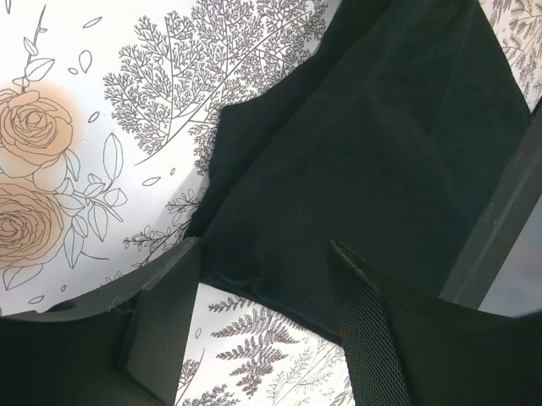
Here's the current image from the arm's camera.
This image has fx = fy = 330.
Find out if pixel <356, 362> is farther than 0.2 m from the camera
No.
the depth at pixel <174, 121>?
0.158 m.
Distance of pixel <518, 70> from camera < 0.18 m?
No.
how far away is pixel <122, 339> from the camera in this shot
0.070 m.
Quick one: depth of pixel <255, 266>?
0.193 m.
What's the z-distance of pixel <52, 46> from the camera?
0.126 m.
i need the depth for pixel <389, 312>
0.073 m.
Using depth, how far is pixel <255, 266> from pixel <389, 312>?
0.125 m.
